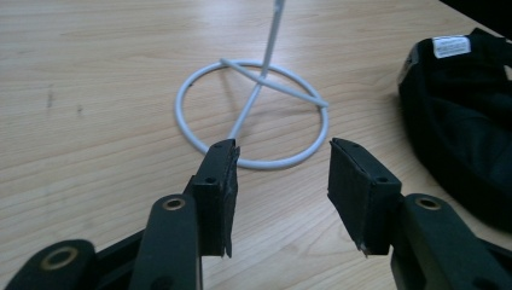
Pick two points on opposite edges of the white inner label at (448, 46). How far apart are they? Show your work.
Physical size ≈ 3.2 cm
Edge pixels: (433, 48), (469, 44)
Apparent size = √((469 − 433)² + (48 − 44)²) = 36 px
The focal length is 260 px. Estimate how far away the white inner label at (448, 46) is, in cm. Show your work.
Distance from the camera = focal length × physical size ÷ apparent size = 260 × 3.2 ÷ 36 = 23.1 cm
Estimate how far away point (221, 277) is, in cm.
14.9
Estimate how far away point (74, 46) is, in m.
0.259
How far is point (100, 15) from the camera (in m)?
0.301
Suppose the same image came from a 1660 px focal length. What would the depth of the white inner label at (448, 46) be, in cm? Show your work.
Distance from the camera = focal length × physical size ÷ apparent size = 1660 × 3.2 ÷ 36 = 147.6 cm
